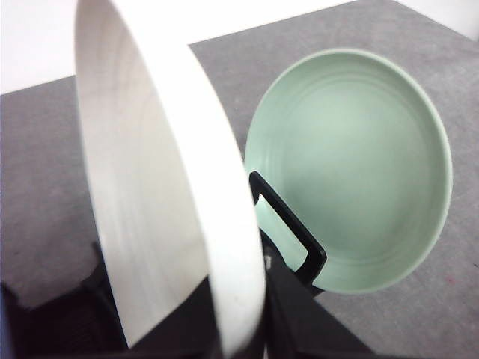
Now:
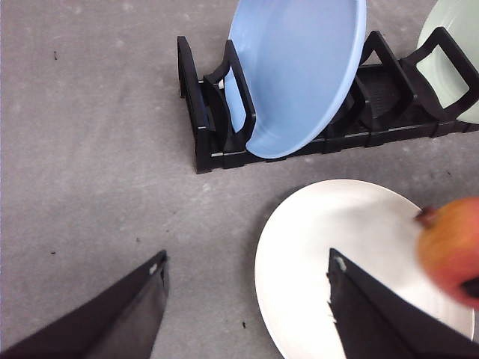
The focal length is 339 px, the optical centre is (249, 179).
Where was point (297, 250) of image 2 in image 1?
out of view
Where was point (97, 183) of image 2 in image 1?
out of view
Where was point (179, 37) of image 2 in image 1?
out of view
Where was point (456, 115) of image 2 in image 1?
[307, 285]
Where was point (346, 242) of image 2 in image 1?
out of view
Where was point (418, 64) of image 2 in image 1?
hidden
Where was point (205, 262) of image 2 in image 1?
out of view
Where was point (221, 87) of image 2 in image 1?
out of view
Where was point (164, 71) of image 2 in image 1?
out of view
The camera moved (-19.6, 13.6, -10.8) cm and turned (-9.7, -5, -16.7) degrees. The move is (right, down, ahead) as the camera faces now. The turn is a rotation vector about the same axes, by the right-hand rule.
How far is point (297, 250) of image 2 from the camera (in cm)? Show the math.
In image 1: out of view, so can't triangulate
Depth by eye ~ 33.3 cm
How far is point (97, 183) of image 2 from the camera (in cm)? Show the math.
In image 1: out of view, so can't triangulate
Depth by eye ~ 34.6 cm
